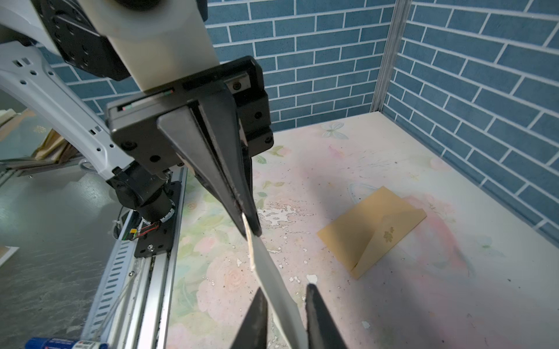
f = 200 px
Would you disagree or agree that, from the camera's view, the envelope is not on the gripper's left? -> agree
From the camera's view, to which side is the envelope displaced from the gripper, right or left? -> right
